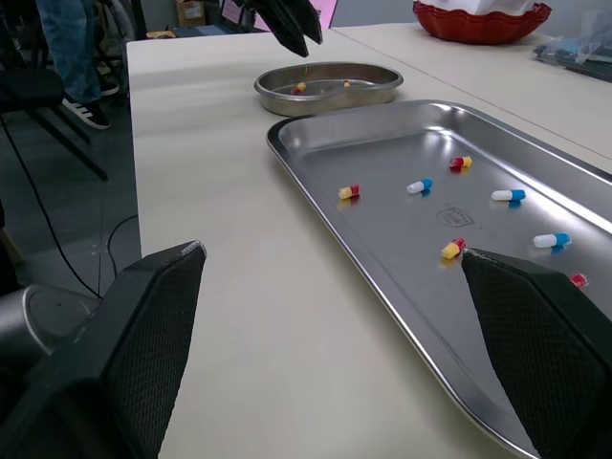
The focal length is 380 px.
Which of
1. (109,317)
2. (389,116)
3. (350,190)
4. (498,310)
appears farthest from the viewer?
(389,116)

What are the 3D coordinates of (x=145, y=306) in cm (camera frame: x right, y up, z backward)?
(-2.8, -1.3, -6.5)

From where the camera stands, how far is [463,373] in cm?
14.4

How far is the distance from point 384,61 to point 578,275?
0.50 meters

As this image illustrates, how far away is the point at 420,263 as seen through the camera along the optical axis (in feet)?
0.74

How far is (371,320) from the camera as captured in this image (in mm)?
193

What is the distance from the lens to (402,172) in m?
0.31

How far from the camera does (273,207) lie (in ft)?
0.90

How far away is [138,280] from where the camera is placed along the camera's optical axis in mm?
71

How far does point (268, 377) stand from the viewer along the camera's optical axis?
16.7cm

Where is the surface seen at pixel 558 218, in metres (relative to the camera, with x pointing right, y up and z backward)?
(0.180, 0.009, -0.262)

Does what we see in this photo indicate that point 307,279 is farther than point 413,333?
Yes

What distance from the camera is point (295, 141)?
0.33 m

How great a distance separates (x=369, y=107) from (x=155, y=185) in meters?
0.21

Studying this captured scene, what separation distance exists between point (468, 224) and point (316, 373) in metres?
0.15

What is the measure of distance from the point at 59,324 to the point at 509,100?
552 millimetres

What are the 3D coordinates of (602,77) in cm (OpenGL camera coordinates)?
(43.5, 22.5, -53.9)

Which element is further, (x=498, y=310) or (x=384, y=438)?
(x=384, y=438)

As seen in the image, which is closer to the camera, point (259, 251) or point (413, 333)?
point (413, 333)

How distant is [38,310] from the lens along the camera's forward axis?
1.067ft

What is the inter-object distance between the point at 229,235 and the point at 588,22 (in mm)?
665

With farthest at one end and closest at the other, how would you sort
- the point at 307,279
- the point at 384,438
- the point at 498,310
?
1. the point at 307,279
2. the point at 384,438
3. the point at 498,310

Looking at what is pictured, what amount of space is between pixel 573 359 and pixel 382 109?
325mm
